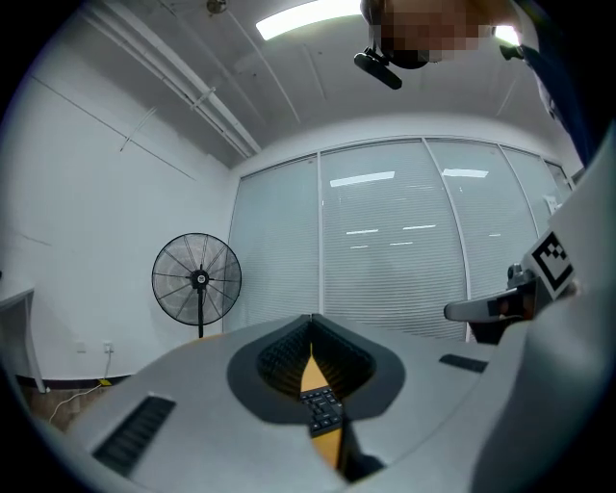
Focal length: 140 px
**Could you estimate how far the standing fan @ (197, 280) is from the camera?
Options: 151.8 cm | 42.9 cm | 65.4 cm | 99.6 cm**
99.6 cm

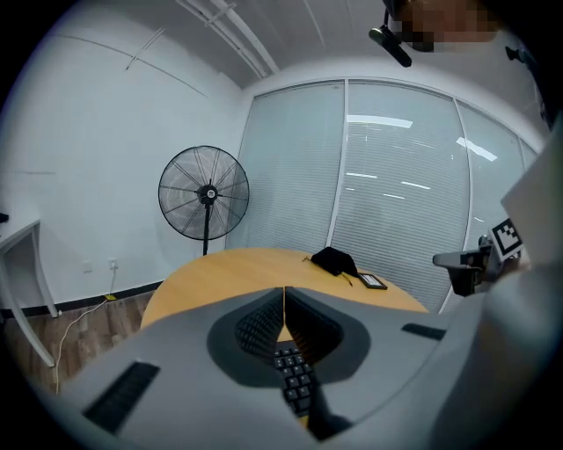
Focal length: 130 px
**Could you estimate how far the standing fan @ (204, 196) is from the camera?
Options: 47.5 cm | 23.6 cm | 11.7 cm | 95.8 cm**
95.8 cm

